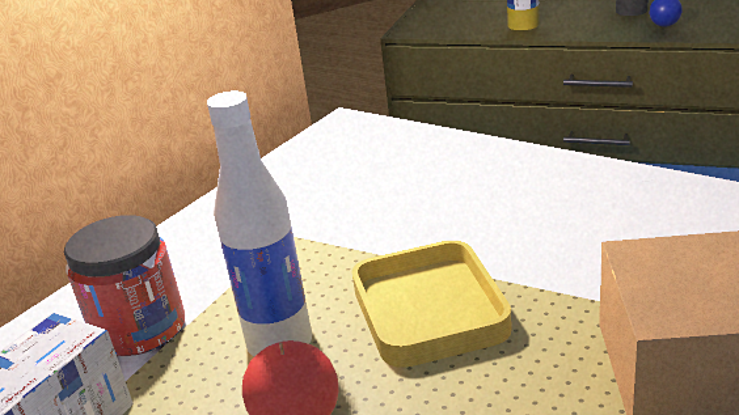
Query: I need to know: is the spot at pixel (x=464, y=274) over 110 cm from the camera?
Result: Nope
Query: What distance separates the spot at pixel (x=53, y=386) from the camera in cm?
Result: 65.5
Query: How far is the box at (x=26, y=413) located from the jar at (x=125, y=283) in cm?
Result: 14.6
